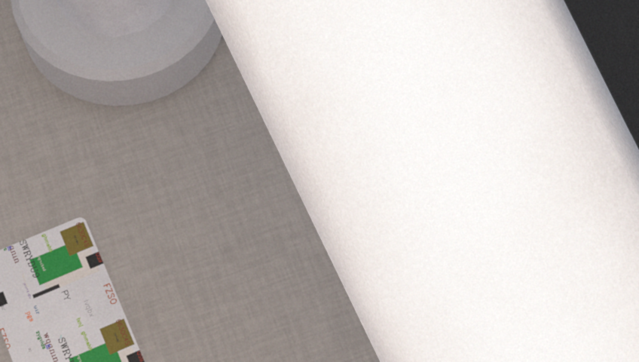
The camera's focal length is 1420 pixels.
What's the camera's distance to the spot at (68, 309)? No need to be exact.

0.65 m

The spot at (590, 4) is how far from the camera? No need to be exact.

1.49 m

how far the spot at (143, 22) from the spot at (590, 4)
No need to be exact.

0.92 m

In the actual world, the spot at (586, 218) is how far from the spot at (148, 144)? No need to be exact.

0.46 m

